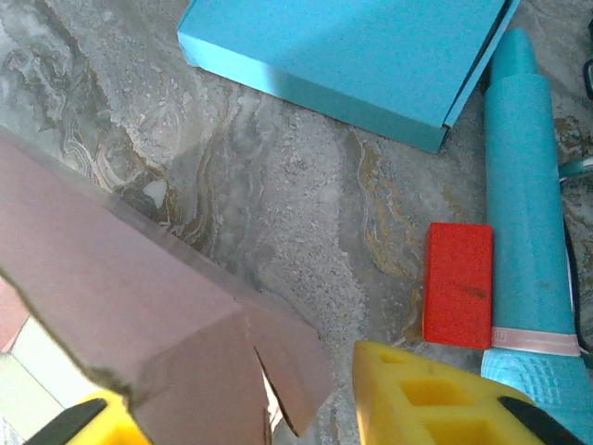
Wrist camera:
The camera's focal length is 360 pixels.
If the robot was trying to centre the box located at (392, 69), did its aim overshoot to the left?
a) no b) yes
b
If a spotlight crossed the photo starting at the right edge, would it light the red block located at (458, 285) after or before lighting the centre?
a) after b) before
b
